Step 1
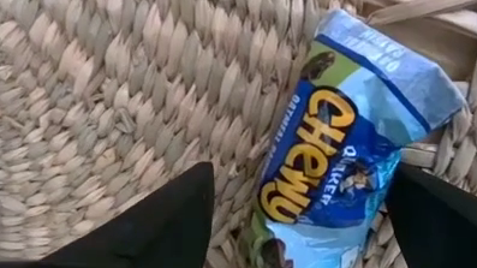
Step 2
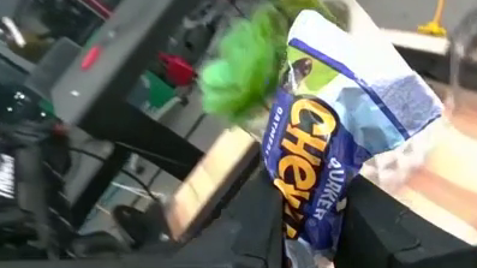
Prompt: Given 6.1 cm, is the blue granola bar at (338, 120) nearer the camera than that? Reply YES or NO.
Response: NO

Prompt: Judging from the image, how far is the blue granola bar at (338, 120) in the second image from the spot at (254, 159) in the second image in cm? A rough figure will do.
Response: 39 cm

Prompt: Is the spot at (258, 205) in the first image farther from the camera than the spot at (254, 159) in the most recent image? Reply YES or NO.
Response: NO

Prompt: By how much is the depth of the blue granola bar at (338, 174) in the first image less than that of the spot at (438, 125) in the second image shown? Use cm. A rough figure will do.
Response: 23 cm

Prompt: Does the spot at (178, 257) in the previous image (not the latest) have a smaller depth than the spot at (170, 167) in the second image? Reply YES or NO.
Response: YES

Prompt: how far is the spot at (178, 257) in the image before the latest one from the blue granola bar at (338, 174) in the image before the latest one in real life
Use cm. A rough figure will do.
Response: 4 cm

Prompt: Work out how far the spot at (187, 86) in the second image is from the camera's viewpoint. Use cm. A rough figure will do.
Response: 290 cm

